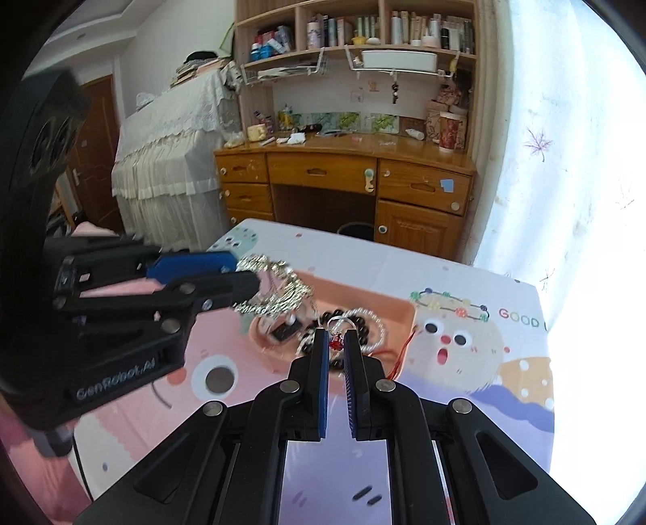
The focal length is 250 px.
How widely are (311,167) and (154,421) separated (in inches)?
38.44

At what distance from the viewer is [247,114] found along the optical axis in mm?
1136

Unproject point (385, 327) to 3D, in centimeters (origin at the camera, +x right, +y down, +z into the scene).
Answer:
(7.1, 6.9, 33.9)

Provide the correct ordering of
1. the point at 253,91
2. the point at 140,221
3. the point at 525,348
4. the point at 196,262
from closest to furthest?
1. the point at 196,262
2. the point at 525,348
3. the point at 253,91
4. the point at 140,221

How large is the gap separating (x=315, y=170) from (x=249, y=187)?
39.4cm

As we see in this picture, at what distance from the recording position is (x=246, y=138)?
3.540 feet

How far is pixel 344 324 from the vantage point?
331 mm

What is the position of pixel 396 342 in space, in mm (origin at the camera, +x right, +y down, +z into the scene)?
(83, 86, 317)

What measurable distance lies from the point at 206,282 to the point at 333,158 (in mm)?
912

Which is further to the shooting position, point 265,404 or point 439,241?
point 439,241

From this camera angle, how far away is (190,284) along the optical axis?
0.095 meters

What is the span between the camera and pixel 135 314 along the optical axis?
0.067 meters

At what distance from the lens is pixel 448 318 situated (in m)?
0.345

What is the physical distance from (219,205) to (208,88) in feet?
2.362

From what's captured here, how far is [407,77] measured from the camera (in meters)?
0.940

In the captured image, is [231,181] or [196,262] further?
[231,181]

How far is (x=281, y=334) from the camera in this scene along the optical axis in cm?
29.2

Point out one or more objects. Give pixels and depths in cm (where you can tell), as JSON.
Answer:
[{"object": "pearl strand", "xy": [377, 322]}, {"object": "dark bead bracelet", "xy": [355, 323]}, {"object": "cartoon cloth", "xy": [464, 364], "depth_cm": 28.5}, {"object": "ornament", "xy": [279, 291], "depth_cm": 15.6}, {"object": "tray", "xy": [380, 301], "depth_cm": 34.1}]
